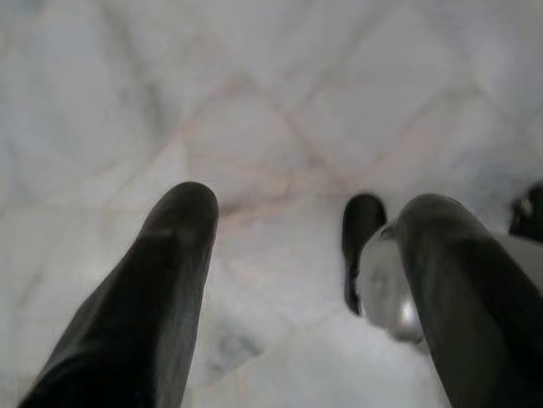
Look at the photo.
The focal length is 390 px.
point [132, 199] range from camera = 0.637 meters
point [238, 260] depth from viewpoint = 0.629 meters
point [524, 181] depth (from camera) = 0.565 meters
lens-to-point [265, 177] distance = 0.611 meters
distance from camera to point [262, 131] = 0.602 meters
